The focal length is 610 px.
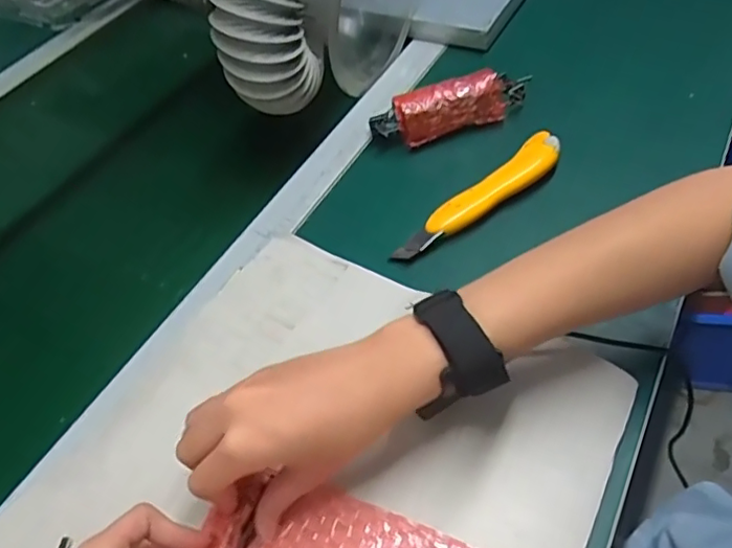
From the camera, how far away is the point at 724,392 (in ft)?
3.76

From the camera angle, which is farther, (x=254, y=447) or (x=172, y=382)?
(x=172, y=382)

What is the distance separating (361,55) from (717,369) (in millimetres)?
946

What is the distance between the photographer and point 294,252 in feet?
1.62

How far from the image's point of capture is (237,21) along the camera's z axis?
455mm

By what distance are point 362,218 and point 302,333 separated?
12.2cm

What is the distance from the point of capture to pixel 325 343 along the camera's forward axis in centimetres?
44.2

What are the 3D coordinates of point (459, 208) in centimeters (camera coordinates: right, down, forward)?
(7.4, -5.2, 48.2)

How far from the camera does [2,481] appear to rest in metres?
0.55

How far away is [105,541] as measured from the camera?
0.30m

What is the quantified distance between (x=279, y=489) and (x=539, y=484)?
0.15m

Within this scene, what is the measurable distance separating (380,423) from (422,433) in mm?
64

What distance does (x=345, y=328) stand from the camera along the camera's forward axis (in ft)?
1.47

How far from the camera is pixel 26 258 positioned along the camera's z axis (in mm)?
572

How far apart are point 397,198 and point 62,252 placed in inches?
12.05

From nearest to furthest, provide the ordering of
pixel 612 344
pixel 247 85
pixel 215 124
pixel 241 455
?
1. pixel 241 455
2. pixel 612 344
3. pixel 247 85
4. pixel 215 124

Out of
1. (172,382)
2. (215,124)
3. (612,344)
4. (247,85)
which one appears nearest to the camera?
(612,344)

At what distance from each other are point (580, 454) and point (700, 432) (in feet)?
2.95

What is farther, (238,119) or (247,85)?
(238,119)

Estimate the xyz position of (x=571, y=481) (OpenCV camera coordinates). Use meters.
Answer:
(0.118, 0.120, 0.345)

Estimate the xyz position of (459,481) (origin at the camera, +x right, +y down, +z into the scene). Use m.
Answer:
(0.053, 0.118, 0.347)

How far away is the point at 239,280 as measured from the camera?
0.49 metres

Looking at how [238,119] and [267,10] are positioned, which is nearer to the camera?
[267,10]
